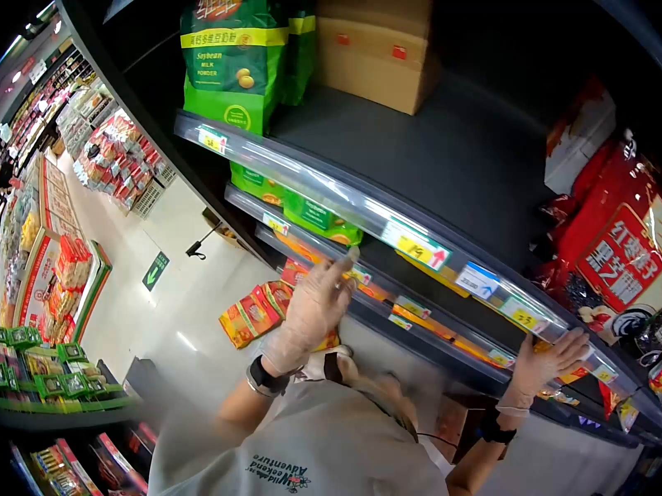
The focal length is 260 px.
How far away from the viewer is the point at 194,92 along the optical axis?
0.339 metres

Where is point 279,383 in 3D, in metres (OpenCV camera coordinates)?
(-0.076, 0.197, 0.330)

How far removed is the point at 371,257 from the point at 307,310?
11.76 inches

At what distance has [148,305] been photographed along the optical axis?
1.474 meters

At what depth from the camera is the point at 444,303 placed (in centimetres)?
52.6

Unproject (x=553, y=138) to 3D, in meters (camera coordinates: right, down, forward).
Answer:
(0.422, -0.212, 0.312)

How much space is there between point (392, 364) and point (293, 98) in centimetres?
129.8

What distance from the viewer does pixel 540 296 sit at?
24.8 cm

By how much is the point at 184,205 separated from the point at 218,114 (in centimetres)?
196.0

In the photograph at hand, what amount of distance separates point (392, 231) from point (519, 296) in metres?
0.195

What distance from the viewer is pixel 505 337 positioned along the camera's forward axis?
18.53 inches

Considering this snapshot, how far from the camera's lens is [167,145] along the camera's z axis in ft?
1.530

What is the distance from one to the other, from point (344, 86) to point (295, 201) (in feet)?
0.883

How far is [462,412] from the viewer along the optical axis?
2.896 feet

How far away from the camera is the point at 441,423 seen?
1050mm

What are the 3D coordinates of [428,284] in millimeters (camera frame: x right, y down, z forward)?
(218, 80, 536)

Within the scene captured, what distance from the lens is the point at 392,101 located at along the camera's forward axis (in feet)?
1.160
